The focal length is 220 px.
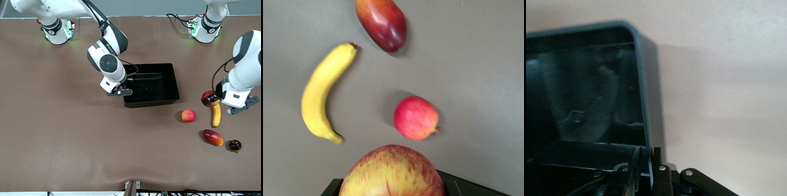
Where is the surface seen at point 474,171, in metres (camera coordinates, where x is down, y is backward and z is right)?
(0.152, -0.443, 0.167)

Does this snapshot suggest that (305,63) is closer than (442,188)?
No

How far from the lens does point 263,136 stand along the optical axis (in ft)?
1.509

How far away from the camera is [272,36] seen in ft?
1.421

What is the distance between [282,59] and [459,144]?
381 mm

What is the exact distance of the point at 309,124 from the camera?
418mm

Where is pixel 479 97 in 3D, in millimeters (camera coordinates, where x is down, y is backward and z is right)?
(-2, -423, 166)

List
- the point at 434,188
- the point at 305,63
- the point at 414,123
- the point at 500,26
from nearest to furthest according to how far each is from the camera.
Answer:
the point at 434,188 → the point at 414,123 → the point at 500,26 → the point at 305,63

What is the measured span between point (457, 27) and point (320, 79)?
0.263 meters

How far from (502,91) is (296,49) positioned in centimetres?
39.9

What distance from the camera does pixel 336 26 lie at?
424 mm

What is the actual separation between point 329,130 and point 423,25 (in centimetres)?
26.3

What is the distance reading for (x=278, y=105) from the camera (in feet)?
1.476

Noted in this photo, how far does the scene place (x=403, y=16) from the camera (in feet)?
1.262

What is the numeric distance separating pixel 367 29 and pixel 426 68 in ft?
0.417

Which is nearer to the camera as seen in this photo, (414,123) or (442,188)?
(442,188)

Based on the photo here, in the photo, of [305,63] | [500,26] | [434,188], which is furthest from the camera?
[305,63]

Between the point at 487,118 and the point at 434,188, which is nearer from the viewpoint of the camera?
the point at 434,188

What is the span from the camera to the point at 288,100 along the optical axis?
0.447 meters

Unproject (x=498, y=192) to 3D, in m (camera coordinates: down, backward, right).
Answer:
(0.200, -0.446, 0.223)

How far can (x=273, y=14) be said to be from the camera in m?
0.428

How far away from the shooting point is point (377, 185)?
12.0 centimetres

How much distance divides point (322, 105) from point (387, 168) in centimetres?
32.0
